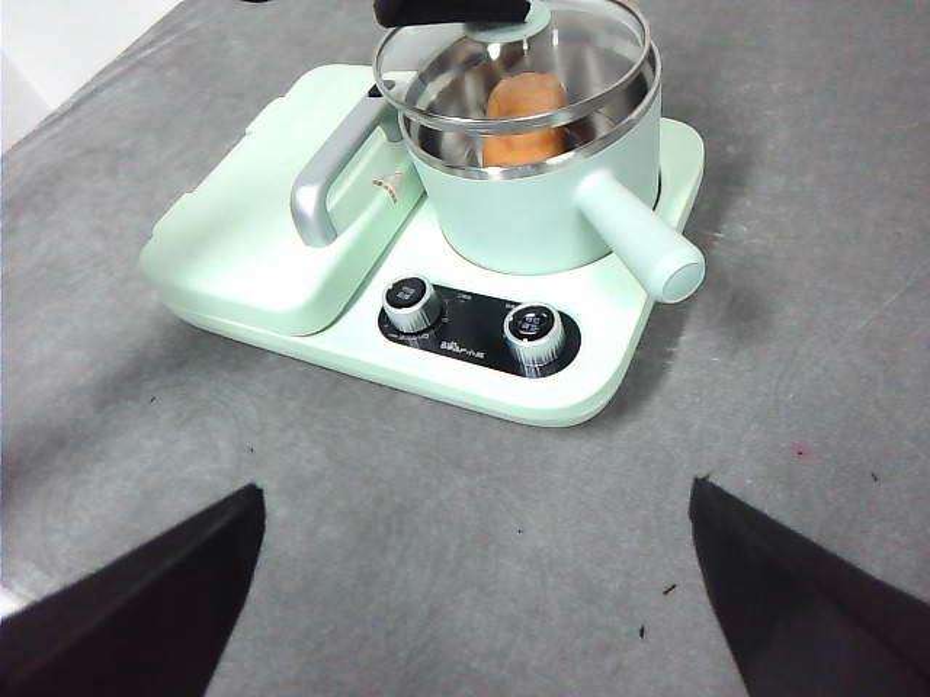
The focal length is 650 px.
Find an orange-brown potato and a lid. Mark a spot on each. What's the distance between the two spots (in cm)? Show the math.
Orange-brown potato: at (528, 93), depth ≈ 37.8 cm
Lid: at (438, 71), depth ≈ 38.4 cm
Difference across the image ≈ 5.4 cm
Depth difference = 38.4 − 37.8 = 0.6 cm
Distance = √(difference across the image² + depth difference²) = √(5.4² + 0.6²) = 5.4 cm
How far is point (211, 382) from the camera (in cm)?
50.0
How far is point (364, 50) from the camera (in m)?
0.76
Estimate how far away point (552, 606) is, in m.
0.35
